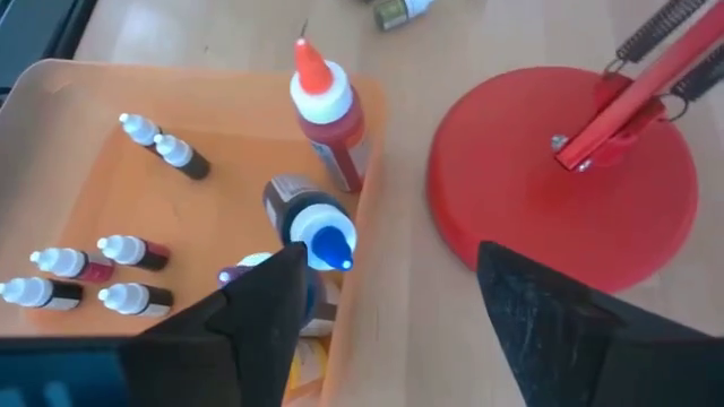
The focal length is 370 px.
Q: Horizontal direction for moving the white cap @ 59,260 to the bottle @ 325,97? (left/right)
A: right
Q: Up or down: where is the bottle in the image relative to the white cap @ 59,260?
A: up
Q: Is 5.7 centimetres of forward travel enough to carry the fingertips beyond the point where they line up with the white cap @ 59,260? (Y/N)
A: N
